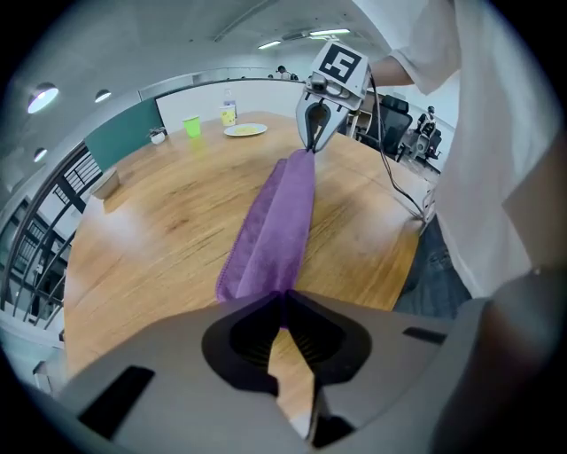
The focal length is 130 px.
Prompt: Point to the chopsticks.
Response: Not in view

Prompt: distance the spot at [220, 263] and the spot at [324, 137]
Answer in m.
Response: 0.268 m

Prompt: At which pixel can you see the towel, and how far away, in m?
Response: [275, 222], 0.159 m

